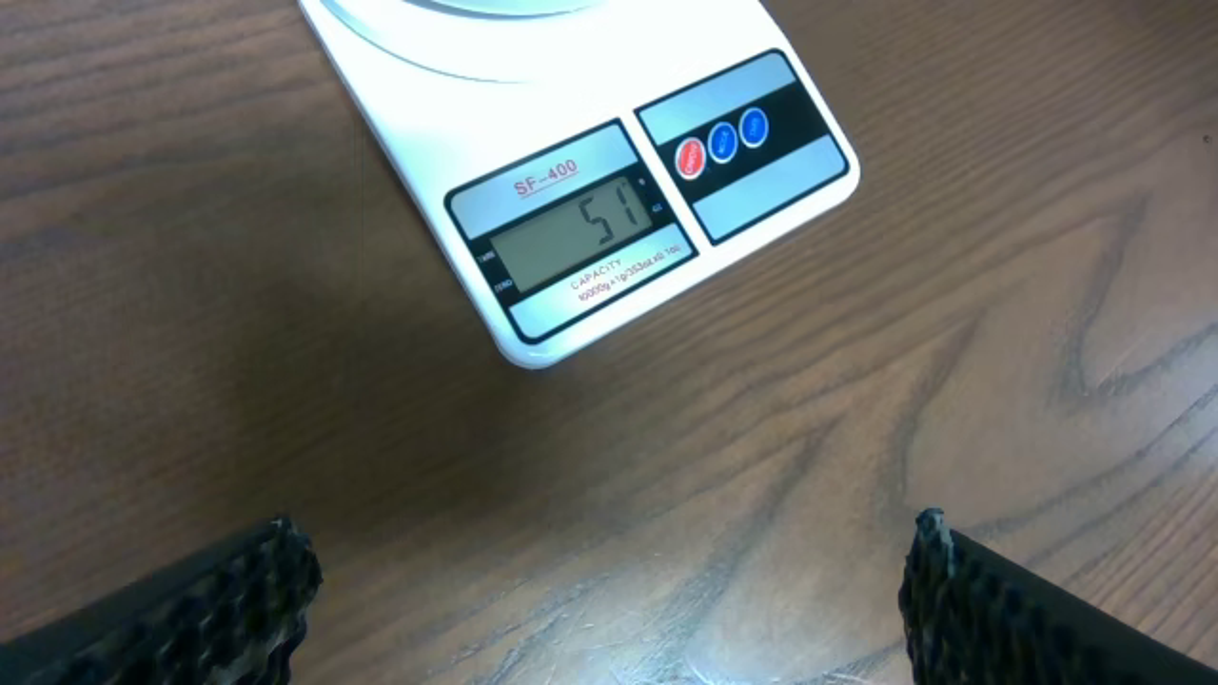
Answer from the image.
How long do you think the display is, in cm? roughly 5.0 cm
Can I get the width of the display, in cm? roughly 2.0 cm
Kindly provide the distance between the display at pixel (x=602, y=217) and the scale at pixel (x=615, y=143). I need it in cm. roughly 2.7 cm
